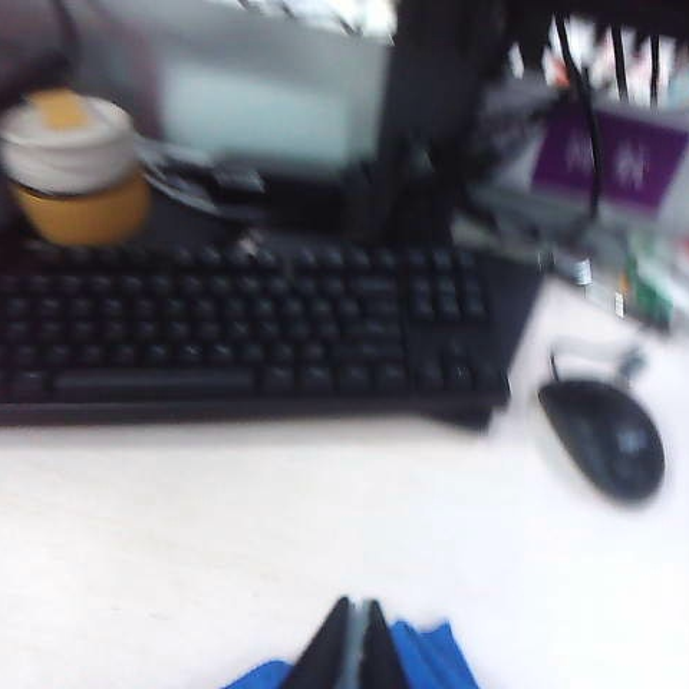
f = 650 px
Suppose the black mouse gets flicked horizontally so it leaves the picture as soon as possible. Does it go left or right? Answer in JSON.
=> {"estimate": "right"}
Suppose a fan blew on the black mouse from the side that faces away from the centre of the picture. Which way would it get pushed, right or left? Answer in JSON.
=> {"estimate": "left"}
